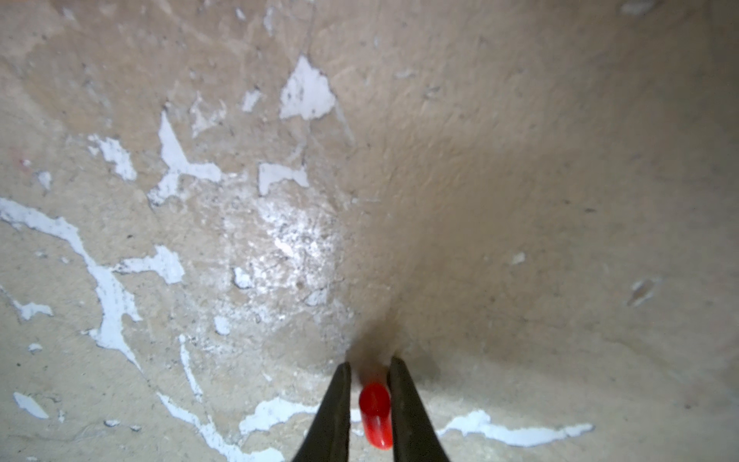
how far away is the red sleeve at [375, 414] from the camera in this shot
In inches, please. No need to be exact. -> Looks like 4 inches.
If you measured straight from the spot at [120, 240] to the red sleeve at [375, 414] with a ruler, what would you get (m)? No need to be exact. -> Around 0.11 metres, point to point.
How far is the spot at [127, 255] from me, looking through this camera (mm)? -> The spot at [127, 255] sits about 91 millimetres away.
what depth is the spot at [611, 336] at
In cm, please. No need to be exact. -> Roughly 8 centimetres from the viewpoint.
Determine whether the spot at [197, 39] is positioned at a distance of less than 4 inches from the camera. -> Yes.
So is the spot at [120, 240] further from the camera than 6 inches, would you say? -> No.
